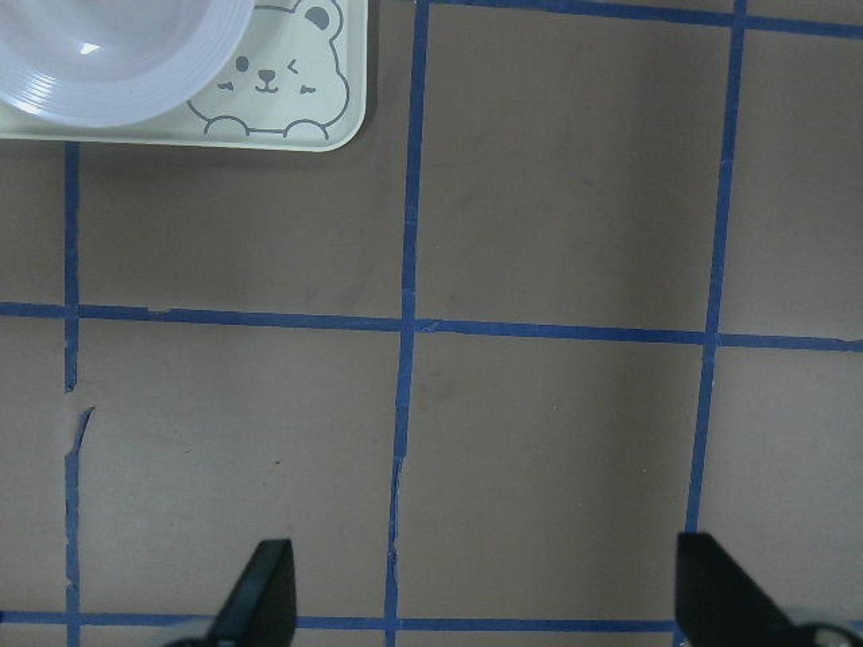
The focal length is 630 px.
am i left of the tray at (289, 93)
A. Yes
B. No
B
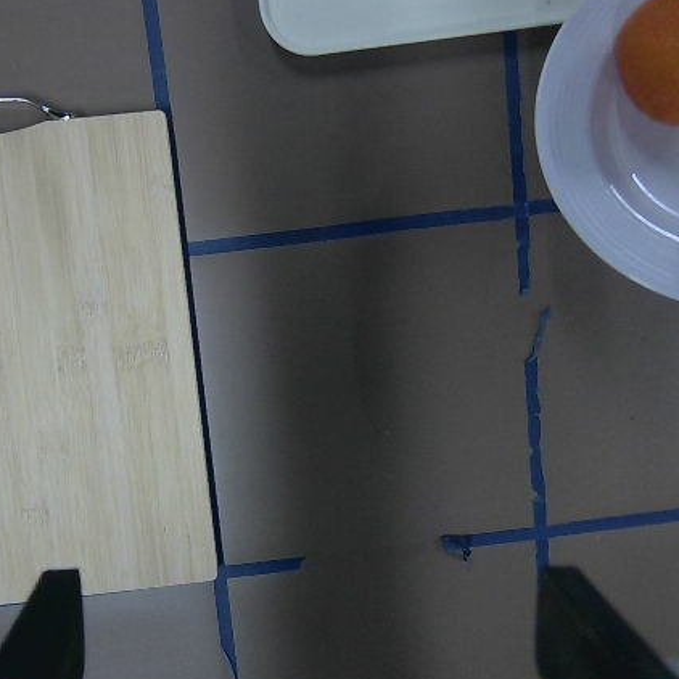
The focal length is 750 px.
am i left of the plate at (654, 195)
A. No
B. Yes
B
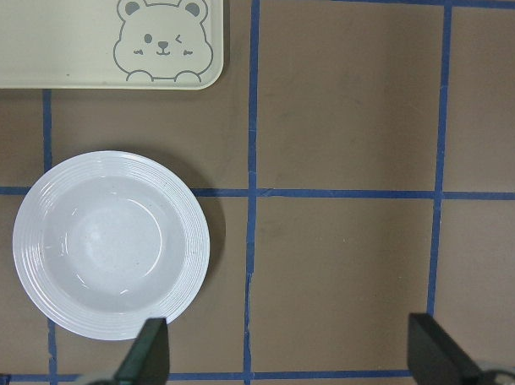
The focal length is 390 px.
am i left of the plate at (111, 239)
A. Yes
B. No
B
